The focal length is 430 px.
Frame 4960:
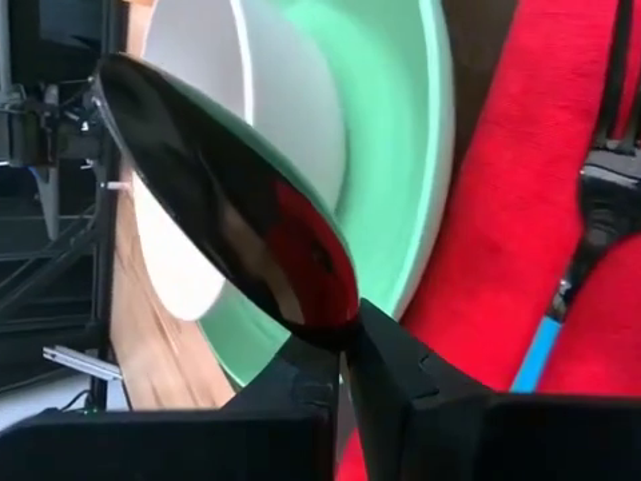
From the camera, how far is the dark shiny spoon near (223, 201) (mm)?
74 mm

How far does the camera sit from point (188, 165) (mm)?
73 mm

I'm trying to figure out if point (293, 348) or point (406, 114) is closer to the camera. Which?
point (293, 348)

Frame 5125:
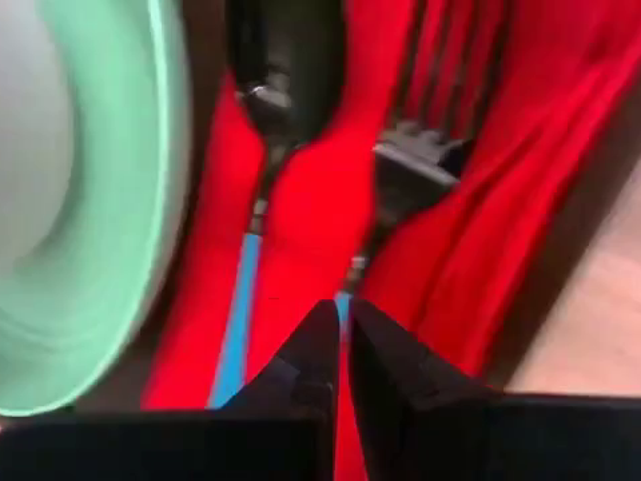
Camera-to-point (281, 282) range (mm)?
140 mm

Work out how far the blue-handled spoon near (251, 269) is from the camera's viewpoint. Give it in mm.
145 mm

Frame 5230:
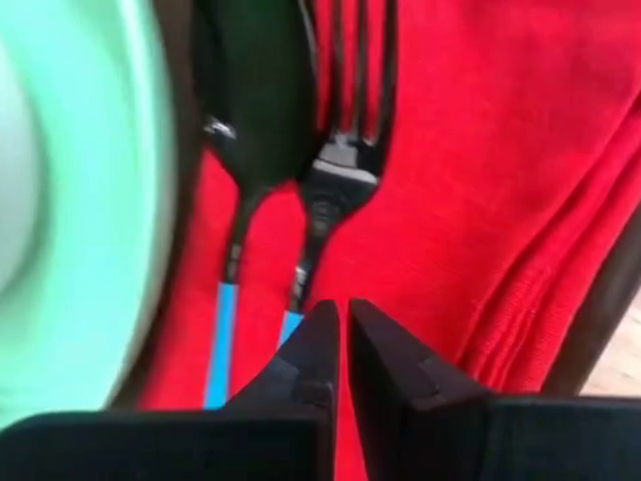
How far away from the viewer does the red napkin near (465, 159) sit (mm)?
107 mm

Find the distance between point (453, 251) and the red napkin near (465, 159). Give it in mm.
23 mm

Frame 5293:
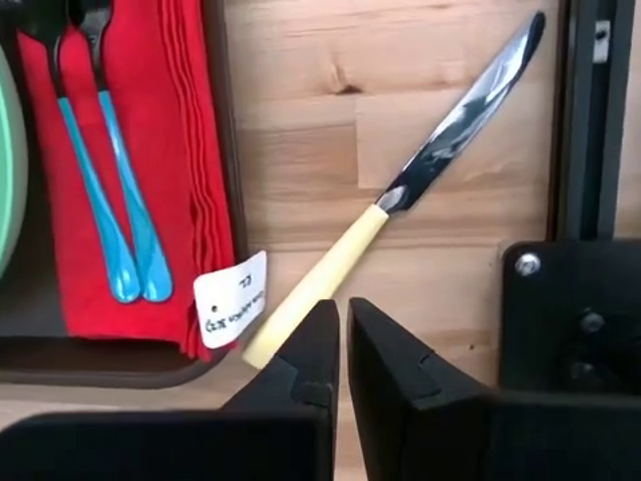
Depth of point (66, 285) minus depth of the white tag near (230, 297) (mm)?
35 mm

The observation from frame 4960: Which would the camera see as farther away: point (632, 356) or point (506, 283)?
point (506, 283)

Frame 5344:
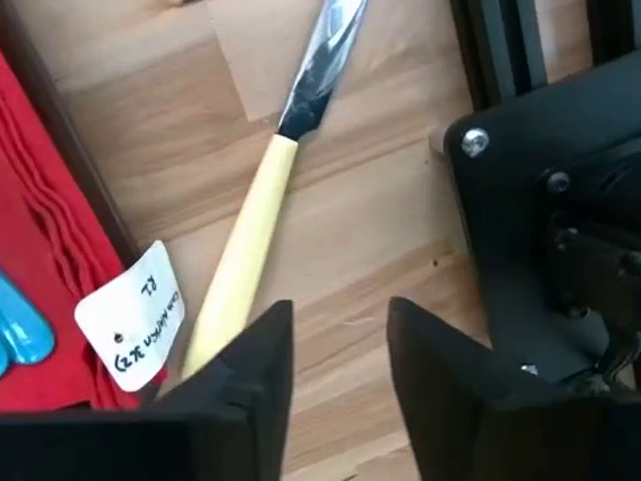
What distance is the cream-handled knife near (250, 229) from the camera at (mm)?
164 mm

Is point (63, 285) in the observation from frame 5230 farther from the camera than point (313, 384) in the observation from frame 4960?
yes

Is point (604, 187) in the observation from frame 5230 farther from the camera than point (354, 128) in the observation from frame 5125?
no

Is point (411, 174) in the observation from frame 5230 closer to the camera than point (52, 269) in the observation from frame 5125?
yes

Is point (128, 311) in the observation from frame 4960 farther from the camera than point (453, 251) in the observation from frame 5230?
yes

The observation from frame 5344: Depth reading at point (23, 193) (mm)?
127 mm

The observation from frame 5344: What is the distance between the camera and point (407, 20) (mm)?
160 mm

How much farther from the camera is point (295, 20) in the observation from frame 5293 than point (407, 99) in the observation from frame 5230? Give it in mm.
86 mm

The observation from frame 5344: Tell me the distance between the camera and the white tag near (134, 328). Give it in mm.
135 mm

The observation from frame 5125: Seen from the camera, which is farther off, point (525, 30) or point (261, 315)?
point (261, 315)

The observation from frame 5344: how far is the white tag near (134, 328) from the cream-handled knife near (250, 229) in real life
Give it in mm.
54 mm

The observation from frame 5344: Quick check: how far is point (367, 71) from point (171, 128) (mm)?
76 mm

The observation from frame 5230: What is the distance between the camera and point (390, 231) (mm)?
113 mm

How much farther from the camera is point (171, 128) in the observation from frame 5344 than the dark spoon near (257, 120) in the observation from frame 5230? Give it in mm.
37 mm

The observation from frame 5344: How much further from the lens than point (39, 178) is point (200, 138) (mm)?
32 mm

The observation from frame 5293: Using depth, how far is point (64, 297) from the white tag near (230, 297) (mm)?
106 mm

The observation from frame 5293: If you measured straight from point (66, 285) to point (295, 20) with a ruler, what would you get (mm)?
181 mm

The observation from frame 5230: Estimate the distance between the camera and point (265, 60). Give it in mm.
115 mm

